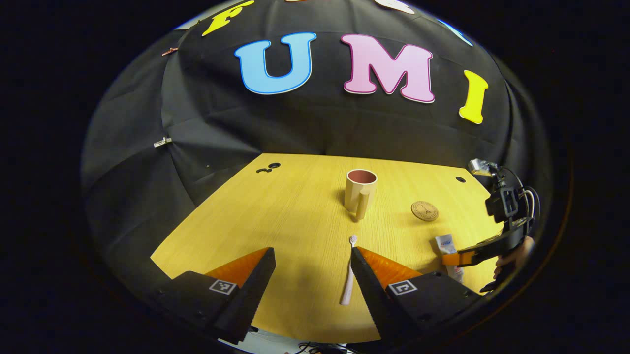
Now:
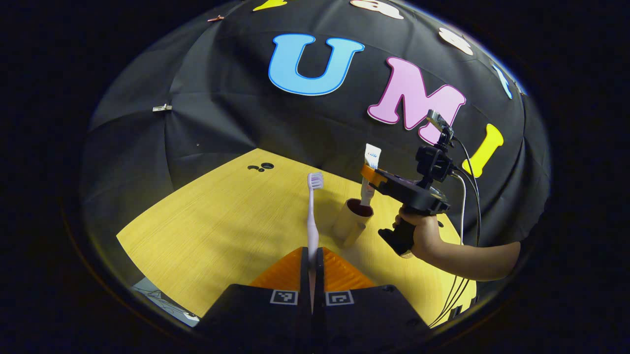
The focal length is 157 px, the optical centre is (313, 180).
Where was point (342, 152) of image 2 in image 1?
[338, 132]
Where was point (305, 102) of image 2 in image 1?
[286, 98]
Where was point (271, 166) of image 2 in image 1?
[278, 164]
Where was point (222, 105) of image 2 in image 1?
[216, 124]
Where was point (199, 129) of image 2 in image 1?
[203, 150]
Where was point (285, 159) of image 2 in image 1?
[290, 155]
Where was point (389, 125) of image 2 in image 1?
[370, 95]
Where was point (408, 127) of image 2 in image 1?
[389, 91]
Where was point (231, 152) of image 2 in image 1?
[241, 163]
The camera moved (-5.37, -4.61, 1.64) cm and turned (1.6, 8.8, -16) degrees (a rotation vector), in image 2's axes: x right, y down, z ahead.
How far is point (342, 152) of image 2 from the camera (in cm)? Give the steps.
Match in image 1: (338, 132)
Lens distortion: too large to triangulate
Depth by eye ≈ 61.1 cm
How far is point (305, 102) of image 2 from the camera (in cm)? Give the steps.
Match in image 1: (286, 98)
Lens distortion: too large to triangulate
Depth by eye ≈ 49.8 cm
